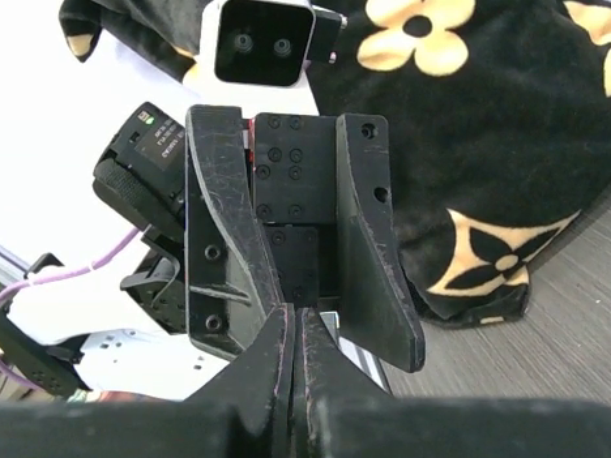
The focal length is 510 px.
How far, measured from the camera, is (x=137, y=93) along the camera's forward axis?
62.7 cm

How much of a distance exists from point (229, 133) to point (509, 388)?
36.8cm

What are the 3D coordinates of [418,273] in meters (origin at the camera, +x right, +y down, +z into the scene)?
(0.121, 0.048, 0.549)

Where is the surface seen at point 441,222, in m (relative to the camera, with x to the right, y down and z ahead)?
(0.134, -0.006, 0.504)

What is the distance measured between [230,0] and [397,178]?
316mm

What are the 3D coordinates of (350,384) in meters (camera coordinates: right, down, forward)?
(0.008, 0.027, 0.086)

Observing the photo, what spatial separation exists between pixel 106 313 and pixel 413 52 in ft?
1.144

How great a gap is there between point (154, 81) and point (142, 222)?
356mm

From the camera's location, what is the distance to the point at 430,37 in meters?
0.466

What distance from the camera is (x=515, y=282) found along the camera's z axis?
52.2 cm

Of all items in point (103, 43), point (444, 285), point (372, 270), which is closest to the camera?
point (372, 270)

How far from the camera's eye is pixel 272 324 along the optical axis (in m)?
0.124

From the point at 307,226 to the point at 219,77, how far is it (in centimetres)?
8.2

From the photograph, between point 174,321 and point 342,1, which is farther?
point 342,1

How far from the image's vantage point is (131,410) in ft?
0.110

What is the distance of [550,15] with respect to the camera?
502 millimetres

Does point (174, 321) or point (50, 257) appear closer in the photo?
point (174, 321)

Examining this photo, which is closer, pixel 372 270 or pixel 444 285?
pixel 372 270

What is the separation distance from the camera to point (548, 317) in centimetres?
47.2

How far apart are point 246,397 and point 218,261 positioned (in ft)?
0.454

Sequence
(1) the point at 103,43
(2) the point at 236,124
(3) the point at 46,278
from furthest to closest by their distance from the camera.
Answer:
(1) the point at 103,43 > (3) the point at 46,278 > (2) the point at 236,124

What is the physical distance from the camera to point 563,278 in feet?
1.612

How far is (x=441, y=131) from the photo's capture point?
0.483 meters
